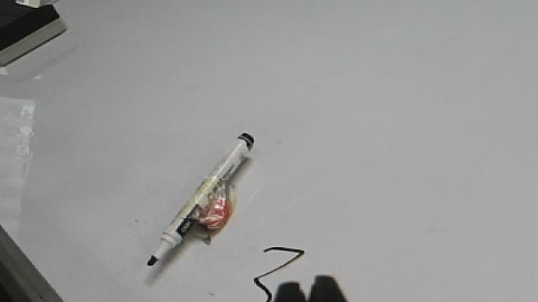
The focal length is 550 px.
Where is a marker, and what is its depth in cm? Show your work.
Position in the image: (185, 220)
Edge pixels: (149, 265), (251, 136)
Span in the image = sqrt((251 - 149)^2 + (265 - 136)^2) = 164 px
Actual span: about 14.2 cm
Distance from the camera = focal length * actual span / span in the image = 550 * 14.2 / 164 = 47.6 cm
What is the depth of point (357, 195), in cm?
42.1
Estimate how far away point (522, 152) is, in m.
0.399
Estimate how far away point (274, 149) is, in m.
0.489
